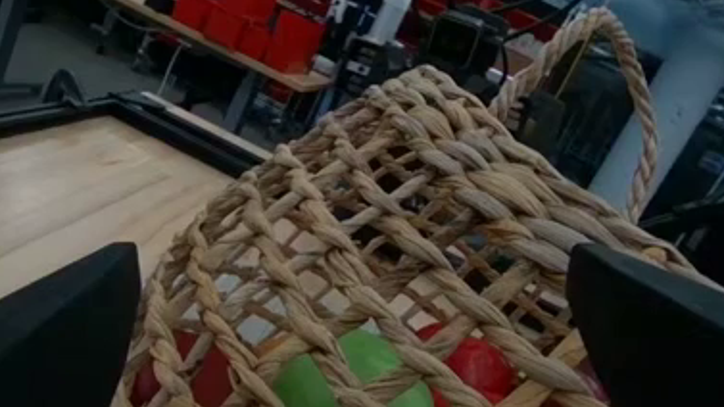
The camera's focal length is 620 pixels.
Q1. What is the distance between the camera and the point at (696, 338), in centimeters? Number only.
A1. 8.2

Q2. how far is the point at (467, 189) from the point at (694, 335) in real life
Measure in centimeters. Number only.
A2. 12.1

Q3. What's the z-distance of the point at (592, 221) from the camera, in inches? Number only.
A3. 7.5

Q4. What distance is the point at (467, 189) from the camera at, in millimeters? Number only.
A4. 201

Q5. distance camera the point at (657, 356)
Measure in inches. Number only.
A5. 3.5

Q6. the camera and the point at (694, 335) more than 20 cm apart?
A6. No.

